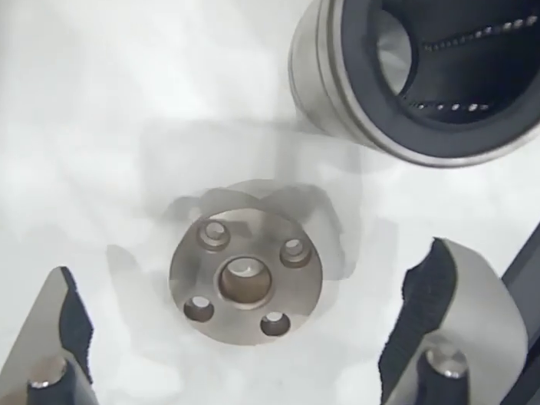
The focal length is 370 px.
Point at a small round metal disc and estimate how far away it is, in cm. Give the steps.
Pixel: (247, 281)
Edges: (228, 209), (262, 344)
Size in the image = √((262 − 228)² + (344 − 209)²) = 139 px
Actual size ≈ 5.1 cm
Distance = focal length × actual size ÷ size in the image = 370 × 5.1 ÷ 139 = 13.6 cm
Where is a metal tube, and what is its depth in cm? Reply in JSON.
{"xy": [449, 14], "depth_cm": 9.2}
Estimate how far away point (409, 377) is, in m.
0.079
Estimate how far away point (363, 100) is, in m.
0.067
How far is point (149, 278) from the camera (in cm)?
16.1
